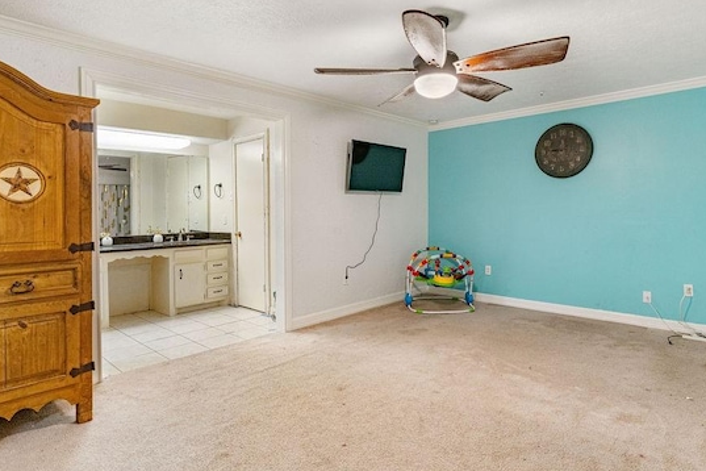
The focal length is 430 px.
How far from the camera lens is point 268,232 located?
15.2 ft

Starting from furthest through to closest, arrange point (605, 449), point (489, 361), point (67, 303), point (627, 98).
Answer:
point (627, 98), point (489, 361), point (67, 303), point (605, 449)

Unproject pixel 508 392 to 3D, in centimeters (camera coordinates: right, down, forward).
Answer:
(99, 100, 265)

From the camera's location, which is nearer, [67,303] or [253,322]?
[67,303]

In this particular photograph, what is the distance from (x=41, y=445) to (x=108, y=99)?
3.48 m

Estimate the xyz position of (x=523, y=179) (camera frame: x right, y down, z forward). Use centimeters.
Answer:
(200, -65, 492)

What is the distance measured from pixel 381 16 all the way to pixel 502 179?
3068 mm

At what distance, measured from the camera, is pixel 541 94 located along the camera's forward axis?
4207mm

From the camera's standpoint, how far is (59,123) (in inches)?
92.3

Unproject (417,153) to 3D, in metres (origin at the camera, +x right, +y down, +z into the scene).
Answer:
(0.86, -1.09, 5.68)

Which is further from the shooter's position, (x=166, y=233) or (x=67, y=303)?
(x=166, y=233)

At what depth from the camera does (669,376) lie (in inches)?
111

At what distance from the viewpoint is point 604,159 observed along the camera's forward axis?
431 centimetres

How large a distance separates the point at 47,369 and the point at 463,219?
4.47 m

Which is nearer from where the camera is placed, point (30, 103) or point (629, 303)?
point (30, 103)

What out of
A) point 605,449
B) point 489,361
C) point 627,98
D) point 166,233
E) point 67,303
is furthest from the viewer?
point 166,233

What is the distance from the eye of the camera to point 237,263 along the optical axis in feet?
17.8

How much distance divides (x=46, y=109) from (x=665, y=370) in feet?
13.7

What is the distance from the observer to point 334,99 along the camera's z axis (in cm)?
448

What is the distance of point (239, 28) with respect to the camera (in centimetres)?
278

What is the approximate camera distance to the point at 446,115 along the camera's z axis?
514 cm

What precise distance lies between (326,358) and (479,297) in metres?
2.67

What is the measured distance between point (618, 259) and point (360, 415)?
332 cm
